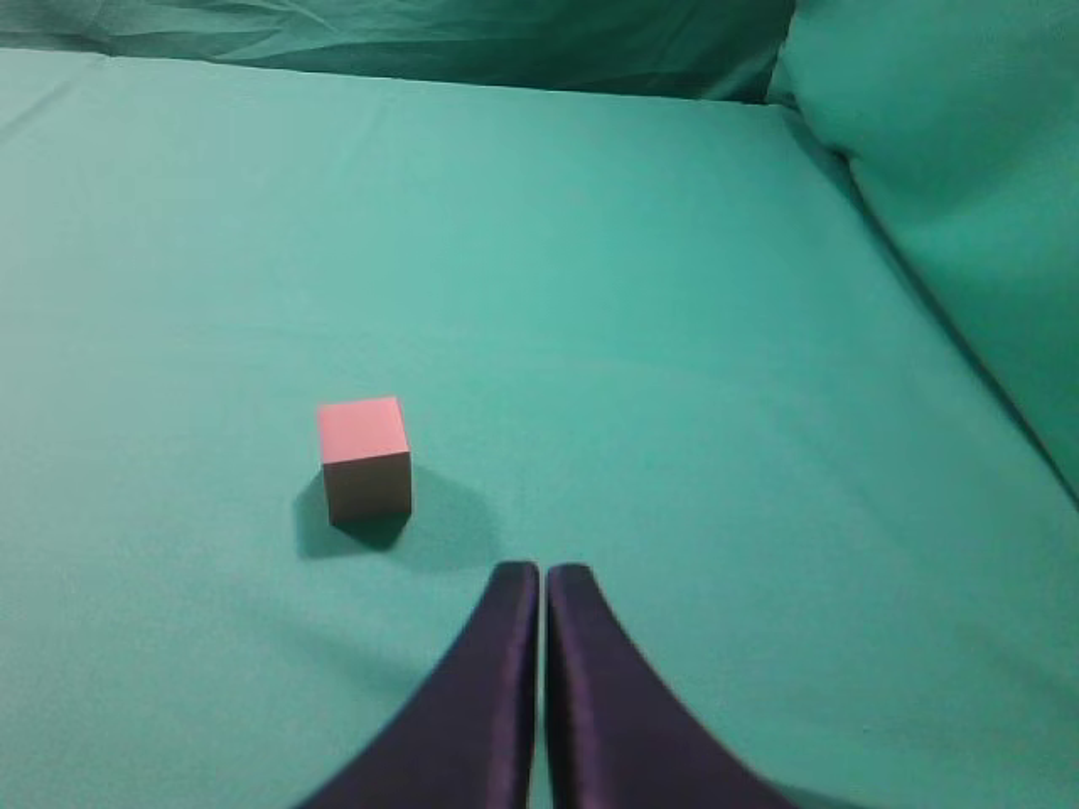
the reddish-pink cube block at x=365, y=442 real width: 2.9 centimetres
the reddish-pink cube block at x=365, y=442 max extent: 4.1 centimetres
